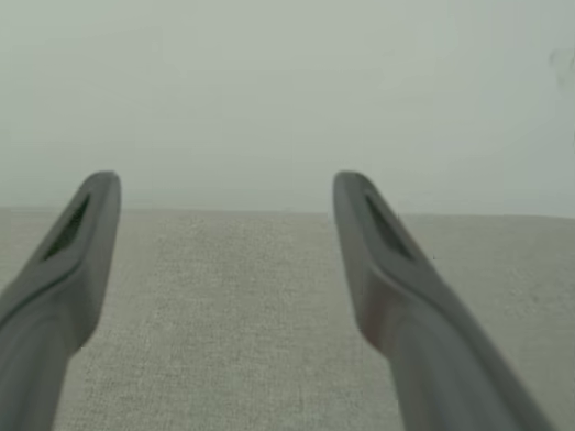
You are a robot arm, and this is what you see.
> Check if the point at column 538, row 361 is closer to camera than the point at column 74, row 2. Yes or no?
yes
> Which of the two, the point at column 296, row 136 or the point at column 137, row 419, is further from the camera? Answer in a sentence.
In terms of distance to the camera, between the point at column 296, row 136 and the point at column 137, row 419 the larger belongs to the point at column 296, row 136.
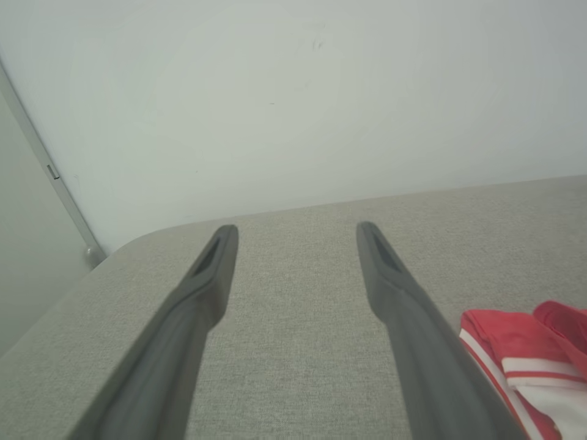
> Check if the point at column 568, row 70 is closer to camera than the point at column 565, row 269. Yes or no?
no
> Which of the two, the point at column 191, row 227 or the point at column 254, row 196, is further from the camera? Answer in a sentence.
In terms of distance to the camera, between the point at column 191, row 227 and the point at column 254, row 196 the larger belongs to the point at column 254, row 196.
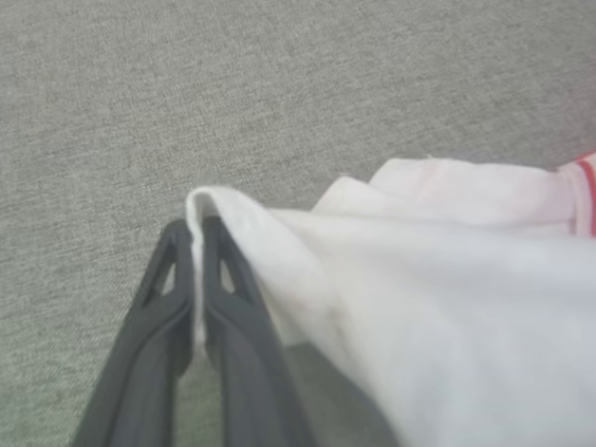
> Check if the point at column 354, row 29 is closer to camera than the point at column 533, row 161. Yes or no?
no
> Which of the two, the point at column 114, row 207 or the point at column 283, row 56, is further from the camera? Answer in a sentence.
In terms of distance to the camera, between the point at column 114, row 207 and the point at column 283, row 56 the larger belongs to the point at column 283, row 56.
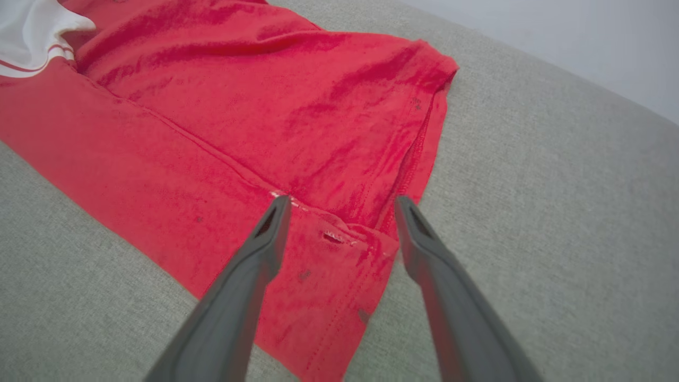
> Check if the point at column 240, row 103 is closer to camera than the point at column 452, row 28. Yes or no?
yes
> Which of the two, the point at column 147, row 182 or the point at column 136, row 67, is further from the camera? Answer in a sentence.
In terms of distance to the camera, between the point at column 147, row 182 and the point at column 136, row 67 the larger belongs to the point at column 136, row 67.
